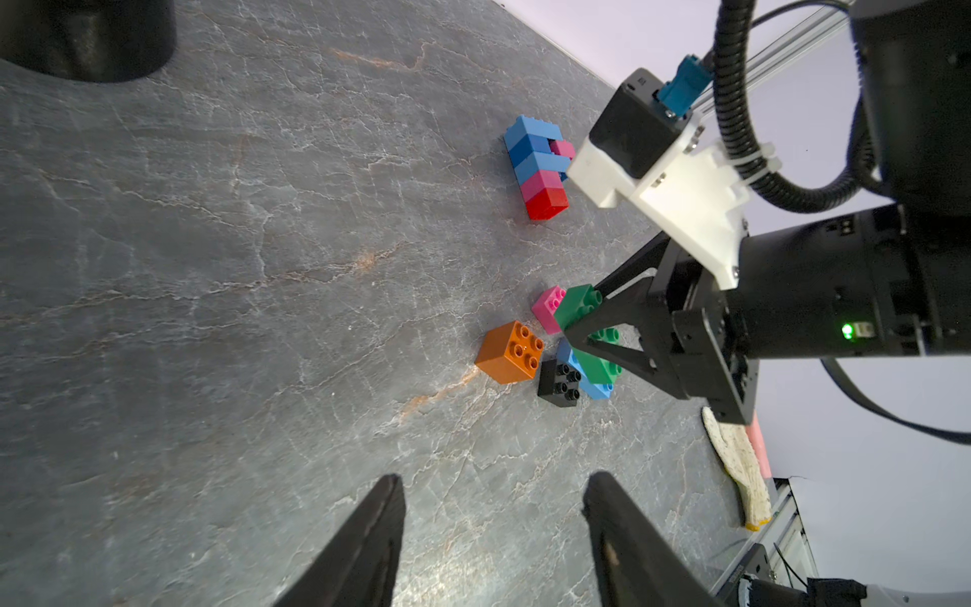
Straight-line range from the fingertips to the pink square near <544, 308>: 23.9 cm.
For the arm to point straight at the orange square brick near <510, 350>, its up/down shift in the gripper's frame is 6.0 cm down.
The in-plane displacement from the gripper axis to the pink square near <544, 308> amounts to 5.2 cm right and 6.6 cm down.
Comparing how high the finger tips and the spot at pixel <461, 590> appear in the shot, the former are higher.
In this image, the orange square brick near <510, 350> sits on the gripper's right.
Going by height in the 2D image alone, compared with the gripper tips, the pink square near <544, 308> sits higher.
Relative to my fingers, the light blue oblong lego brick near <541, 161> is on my right.
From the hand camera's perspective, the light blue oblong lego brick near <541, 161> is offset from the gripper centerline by 4.8 cm up.
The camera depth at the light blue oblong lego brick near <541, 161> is 35.7 cm.
